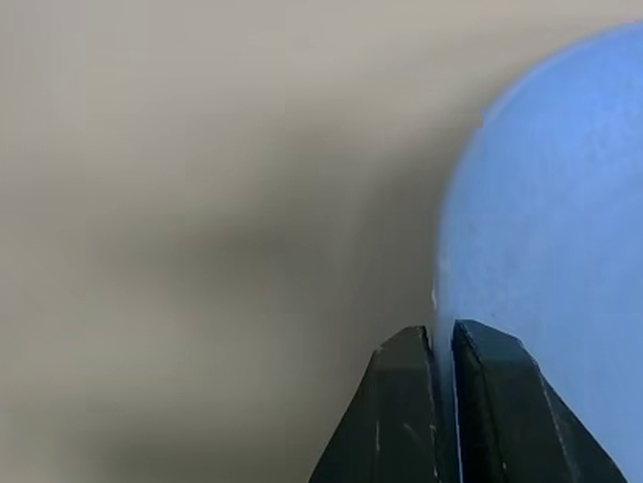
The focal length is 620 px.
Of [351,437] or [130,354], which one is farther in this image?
[130,354]

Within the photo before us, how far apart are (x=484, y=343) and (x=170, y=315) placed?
7.2 cm

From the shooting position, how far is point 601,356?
11.5 centimetres

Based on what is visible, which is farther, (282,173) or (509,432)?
(282,173)

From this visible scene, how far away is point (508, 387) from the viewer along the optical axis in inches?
2.84

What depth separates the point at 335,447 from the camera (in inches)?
2.71

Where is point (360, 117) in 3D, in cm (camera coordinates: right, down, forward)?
(1.0, -3.2, 16.3)

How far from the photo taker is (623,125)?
0.473ft

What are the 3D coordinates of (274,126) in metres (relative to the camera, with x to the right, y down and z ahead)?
(-0.012, -0.029, 0.164)

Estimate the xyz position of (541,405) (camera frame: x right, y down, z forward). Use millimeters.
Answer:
(26, 19, 69)

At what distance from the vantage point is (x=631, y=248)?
130 millimetres

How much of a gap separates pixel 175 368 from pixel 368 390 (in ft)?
0.192

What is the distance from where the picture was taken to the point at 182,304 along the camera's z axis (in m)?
0.133

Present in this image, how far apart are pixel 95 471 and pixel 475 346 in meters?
0.073

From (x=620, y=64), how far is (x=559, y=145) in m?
0.029

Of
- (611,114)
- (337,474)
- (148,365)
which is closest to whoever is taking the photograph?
(337,474)

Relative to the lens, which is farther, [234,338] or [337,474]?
[234,338]

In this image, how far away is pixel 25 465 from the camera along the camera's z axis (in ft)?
0.370

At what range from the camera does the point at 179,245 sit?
0.468 ft

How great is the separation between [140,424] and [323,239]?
2.14 inches

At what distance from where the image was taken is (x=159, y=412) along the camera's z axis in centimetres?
11.7

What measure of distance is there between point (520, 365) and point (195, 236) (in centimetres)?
8.8

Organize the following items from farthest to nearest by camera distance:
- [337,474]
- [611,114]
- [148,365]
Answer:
[611,114]
[148,365]
[337,474]
